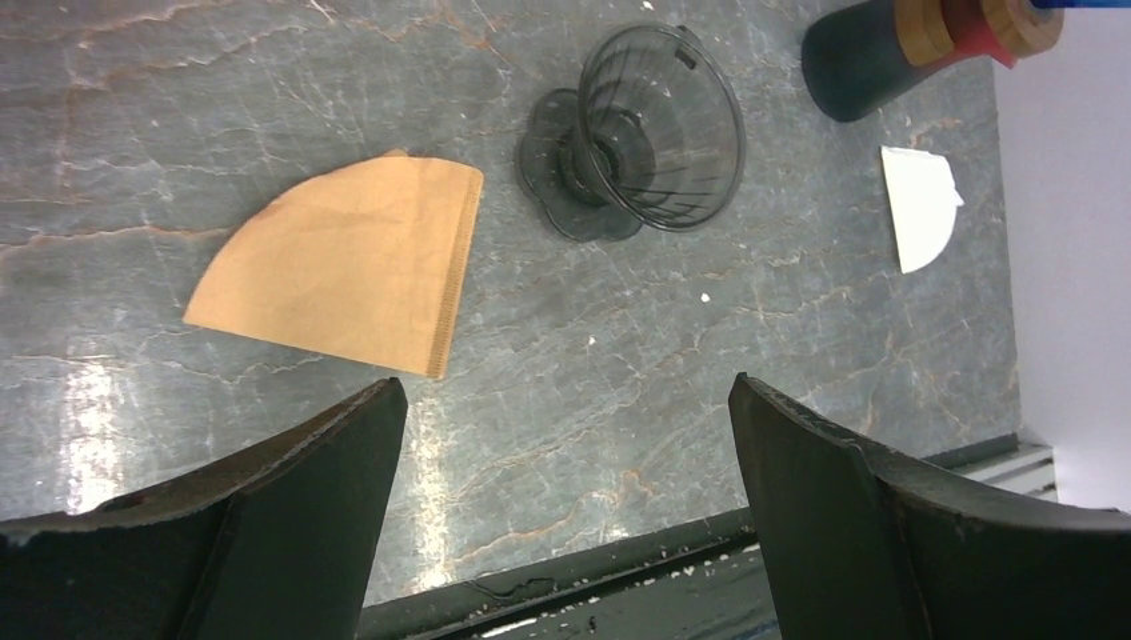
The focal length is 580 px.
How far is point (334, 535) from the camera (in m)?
0.104
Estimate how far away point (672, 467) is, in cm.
37.8
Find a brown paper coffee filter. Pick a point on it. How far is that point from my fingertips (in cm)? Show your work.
Where the fingertips would meet: pixel (567, 393), depth ≈ 14.9 cm
Brown paper coffee filter: pixel (331, 279), depth ≈ 27.4 cm
Forward = object depth - fingertip depth = 27.4 - 14.9 = 12.5 cm
Right of the fingertips ≈ -11.4 cm
Down from the fingertips ≈ -3.9 cm
Straight-line distance = √(forward² + right² + down²) = √(12.5² + (-11.4)² + (-3.9)²) = 17.4 cm
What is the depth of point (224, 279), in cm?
25.1
